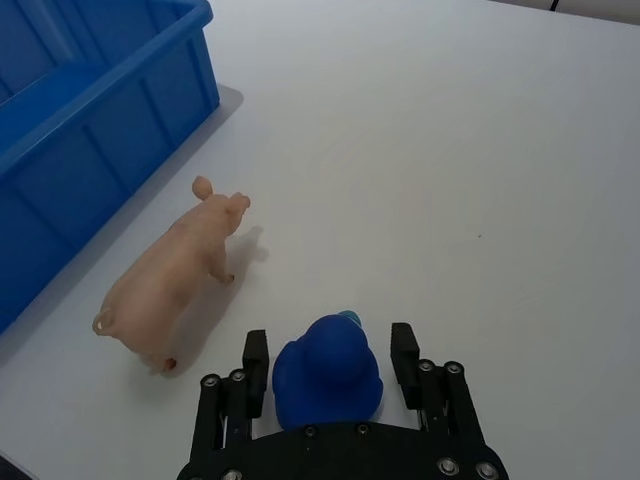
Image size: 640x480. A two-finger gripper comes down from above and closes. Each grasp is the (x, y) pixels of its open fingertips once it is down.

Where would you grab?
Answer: [[141, 250], [205, 375]]

